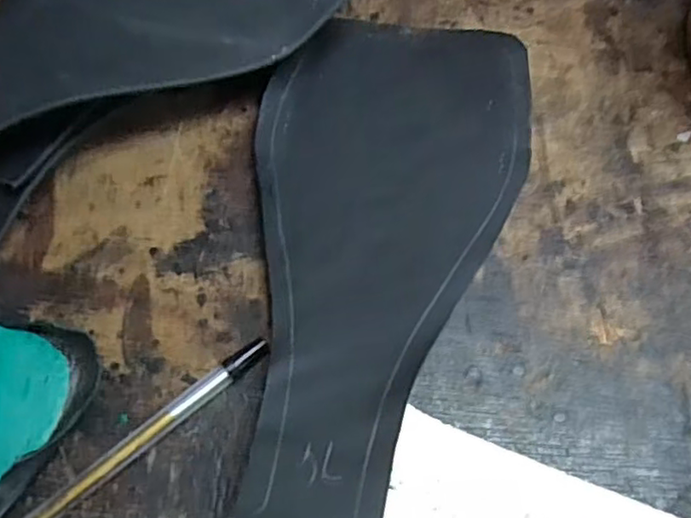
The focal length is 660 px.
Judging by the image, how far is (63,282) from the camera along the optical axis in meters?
0.24

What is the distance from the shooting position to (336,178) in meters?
0.26

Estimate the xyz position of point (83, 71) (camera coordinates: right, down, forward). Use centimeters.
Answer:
(-9.4, -6.7, 23.9)

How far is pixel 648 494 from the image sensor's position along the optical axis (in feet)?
0.72

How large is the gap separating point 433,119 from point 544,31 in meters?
0.07

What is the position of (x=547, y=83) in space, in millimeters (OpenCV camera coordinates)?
(87, -75, 286)

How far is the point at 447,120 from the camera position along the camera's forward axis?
0.899 feet

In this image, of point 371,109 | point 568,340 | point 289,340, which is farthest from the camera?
point 371,109

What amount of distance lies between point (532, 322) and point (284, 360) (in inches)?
3.69

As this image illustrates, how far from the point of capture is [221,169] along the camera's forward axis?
0.27 metres

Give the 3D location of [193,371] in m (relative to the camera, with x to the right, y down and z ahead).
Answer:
(-0.053, 0.040, 0.232)

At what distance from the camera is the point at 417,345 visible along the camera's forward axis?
22.2cm

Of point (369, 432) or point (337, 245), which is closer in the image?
point (369, 432)

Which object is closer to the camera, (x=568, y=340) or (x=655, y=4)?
(x=568, y=340)

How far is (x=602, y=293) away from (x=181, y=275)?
157 mm

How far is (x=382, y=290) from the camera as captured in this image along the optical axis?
0.773 ft

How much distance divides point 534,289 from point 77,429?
0.17 metres

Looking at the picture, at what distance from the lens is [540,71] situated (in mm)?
289

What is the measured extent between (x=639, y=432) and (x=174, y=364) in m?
0.16

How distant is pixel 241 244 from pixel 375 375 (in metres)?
0.08

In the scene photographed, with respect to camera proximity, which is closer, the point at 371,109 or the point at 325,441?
the point at 325,441

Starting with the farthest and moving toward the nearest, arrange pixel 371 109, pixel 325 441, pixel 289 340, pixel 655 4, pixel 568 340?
pixel 655 4 > pixel 371 109 > pixel 568 340 > pixel 289 340 > pixel 325 441

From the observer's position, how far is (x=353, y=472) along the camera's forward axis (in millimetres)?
190
